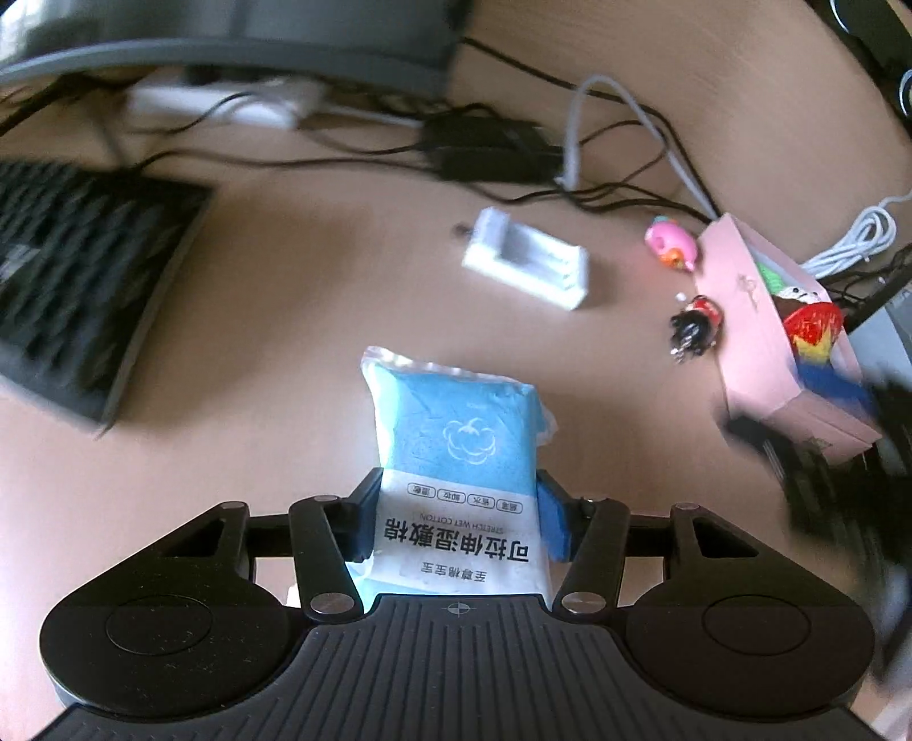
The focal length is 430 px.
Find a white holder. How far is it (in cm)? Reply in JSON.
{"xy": [526, 264], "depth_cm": 26.0}
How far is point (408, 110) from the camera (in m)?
0.324
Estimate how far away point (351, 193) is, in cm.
26.3
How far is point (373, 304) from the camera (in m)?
0.224
